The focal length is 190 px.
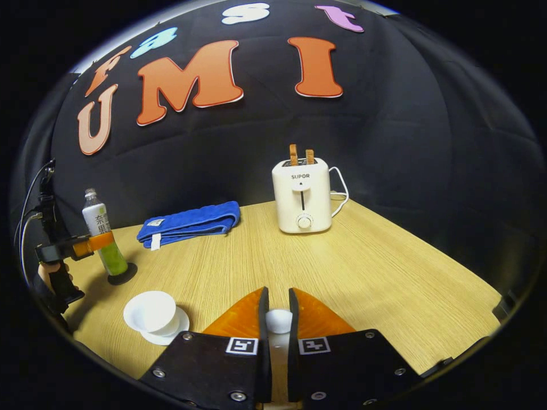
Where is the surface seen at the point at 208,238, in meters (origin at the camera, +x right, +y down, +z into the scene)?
(-0.168, 0.099, 0.447)

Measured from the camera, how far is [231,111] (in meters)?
0.480

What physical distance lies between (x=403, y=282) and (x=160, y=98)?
800 millimetres

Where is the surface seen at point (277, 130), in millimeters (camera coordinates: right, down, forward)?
(11, -264, 525)

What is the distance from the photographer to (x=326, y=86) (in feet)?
1.498

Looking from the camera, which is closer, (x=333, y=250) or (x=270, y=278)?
(x=270, y=278)

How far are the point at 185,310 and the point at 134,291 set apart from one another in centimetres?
14.2

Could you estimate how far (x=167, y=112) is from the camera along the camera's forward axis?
44.6 cm

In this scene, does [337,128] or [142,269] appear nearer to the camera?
[142,269]

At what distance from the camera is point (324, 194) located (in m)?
0.360

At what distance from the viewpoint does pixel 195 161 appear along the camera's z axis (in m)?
0.539

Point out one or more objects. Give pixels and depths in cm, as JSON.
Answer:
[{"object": "blue towel", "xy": [190, 225], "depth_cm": 47.2}, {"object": "teacup lid", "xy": [279, 320], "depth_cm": 9.4}, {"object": "cream toaster", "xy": [302, 196], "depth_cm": 36.3}, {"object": "wooden table", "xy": [366, 267], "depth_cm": 24.5}]

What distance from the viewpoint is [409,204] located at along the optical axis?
519 millimetres

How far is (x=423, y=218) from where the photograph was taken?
49.0 cm

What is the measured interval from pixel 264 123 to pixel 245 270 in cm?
46.7

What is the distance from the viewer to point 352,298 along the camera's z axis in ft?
0.629

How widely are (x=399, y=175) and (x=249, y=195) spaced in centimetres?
53.2

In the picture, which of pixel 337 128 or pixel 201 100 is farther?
pixel 337 128
